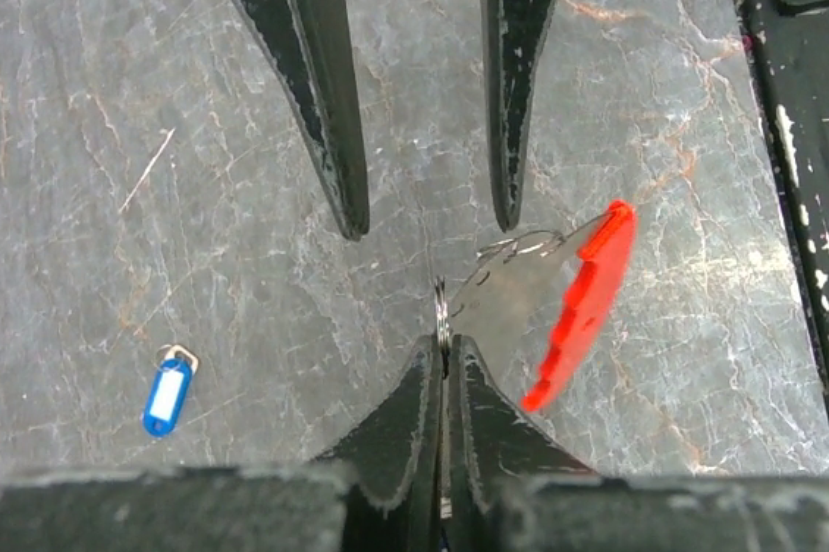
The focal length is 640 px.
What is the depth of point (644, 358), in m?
0.328
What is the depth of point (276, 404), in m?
0.375
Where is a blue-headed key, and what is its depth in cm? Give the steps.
Pixel: (168, 394)
Endpoints: (152, 436), (184, 348)
Apparent size = √((184 − 152)² + (436 − 348)²) = 94 px
Physical size ≈ 5.7 cm
Depth = focal length × physical size ÷ apparent size = 640 × 5.7 ÷ 94 = 38.8 cm
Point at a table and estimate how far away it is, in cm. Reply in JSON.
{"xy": [13, 135], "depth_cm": 47.9}
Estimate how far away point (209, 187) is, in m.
0.421
